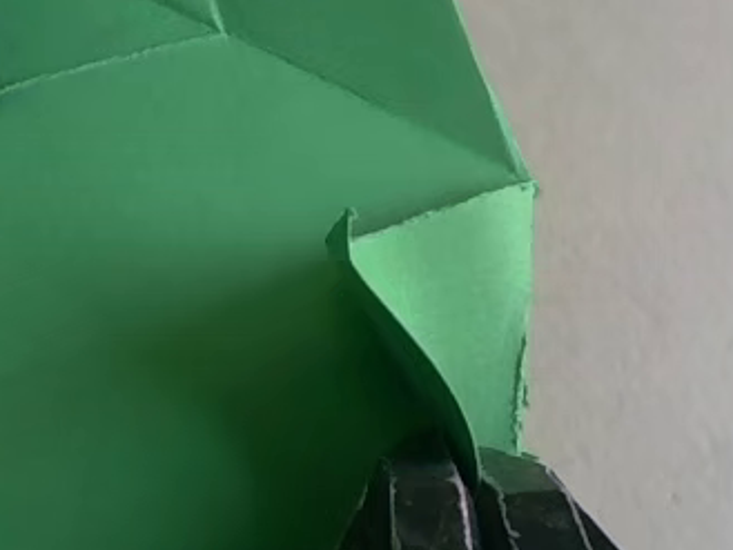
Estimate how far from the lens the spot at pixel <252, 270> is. The camera is 112 mm from the spot at pixel <252, 270>.
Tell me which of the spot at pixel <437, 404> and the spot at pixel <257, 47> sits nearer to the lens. That would be the spot at pixel <437, 404>.
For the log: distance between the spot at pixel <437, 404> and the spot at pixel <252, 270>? About 31 mm apart.
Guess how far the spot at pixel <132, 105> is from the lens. Close to 120 mm.
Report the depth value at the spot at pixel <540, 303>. 121 mm, roughly.
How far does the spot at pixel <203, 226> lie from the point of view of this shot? The spot at pixel <203, 226> sits about 114 mm away.
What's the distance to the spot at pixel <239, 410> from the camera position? 100 mm or so.
